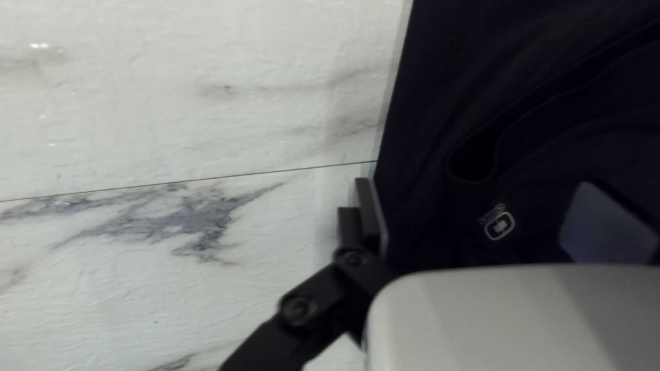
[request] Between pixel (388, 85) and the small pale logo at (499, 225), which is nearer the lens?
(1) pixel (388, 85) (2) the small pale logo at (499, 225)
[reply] (1)
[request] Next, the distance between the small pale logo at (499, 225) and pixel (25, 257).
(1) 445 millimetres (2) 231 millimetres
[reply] (2)
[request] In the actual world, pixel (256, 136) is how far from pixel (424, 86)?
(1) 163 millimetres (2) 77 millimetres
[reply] (2)
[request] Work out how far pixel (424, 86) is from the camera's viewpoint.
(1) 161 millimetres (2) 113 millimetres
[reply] (1)
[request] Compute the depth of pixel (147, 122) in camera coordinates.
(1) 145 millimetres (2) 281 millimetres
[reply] (1)
